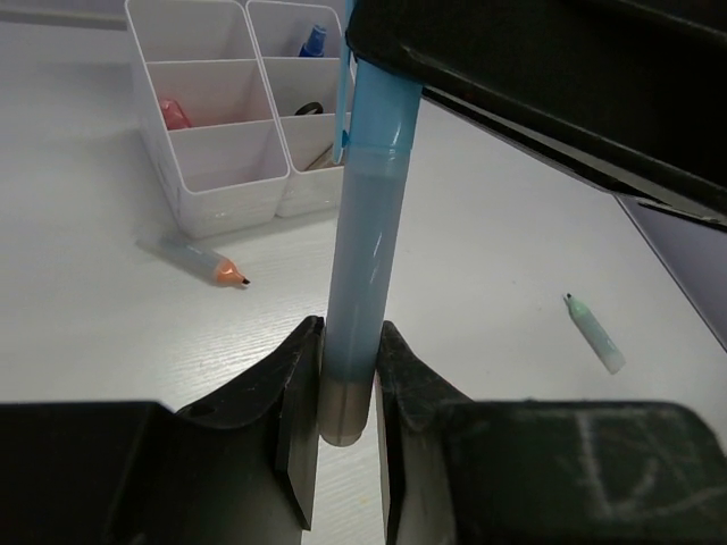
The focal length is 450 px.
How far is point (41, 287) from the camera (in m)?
0.339
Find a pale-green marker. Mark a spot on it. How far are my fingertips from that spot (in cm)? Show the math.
Where the fingertips would meet: pixel (349, 327), depth ~ 14.9 cm
Pale-green marker: pixel (594, 334), depth ~ 52.9 cm
Forward = object depth - fingertip depth = 52.9 - 14.9 = 38.0 cm
Right of the fingertips ~ 27.9 cm
Down from the fingertips ~ 5.0 cm
Straight-line distance = sqrt(forward**2 + right**2 + down**2) = sqrt(38.0**2 + 27.9**2 + 5.0**2) = 47.4 cm
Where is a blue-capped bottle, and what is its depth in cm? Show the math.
Position in the image: (316, 41)
Edges: (311, 56), (315, 26)
Span in the image = sqrt((315 - 311)**2 + (56 - 26)**2) = 30 px
True span ~ 2.7 cm
Distance from the camera = focal length * true span / span in the image = 450 * 2.7 / 30 = 40.5 cm
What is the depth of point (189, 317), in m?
0.370
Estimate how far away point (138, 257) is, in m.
0.379
